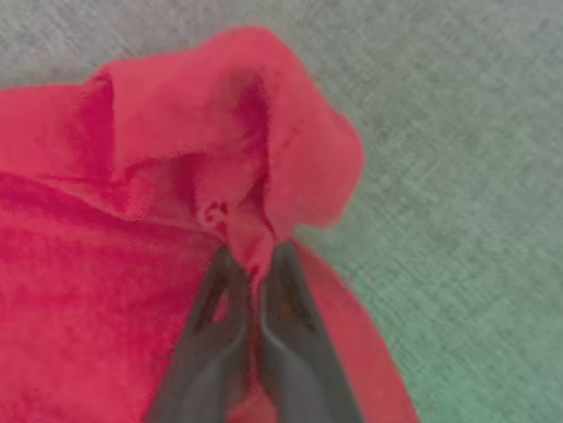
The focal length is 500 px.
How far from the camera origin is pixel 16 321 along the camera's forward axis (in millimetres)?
100

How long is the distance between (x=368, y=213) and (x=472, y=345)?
38mm

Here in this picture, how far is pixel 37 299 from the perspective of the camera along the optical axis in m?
0.100

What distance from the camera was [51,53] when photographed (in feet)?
0.354

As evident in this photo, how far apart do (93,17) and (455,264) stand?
0.099 metres

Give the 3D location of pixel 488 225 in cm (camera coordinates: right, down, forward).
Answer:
(4.6, 0.3, 11.7)

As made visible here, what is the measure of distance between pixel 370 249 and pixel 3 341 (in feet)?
0.262

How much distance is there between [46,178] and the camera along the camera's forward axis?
95mm

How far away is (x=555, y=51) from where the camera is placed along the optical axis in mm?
113

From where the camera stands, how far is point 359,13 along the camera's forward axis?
111 millimetres

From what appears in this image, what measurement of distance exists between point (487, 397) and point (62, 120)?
0.110m

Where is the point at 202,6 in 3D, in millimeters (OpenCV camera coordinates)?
(-18, -46, 108)

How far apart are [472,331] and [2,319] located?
0.331 ft

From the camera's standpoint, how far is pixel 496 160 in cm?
11.6

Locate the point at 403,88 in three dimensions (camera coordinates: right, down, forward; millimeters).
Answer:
(27, -28, 114)

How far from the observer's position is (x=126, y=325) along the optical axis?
0.330 feet

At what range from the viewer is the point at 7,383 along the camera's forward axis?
10.0 cm
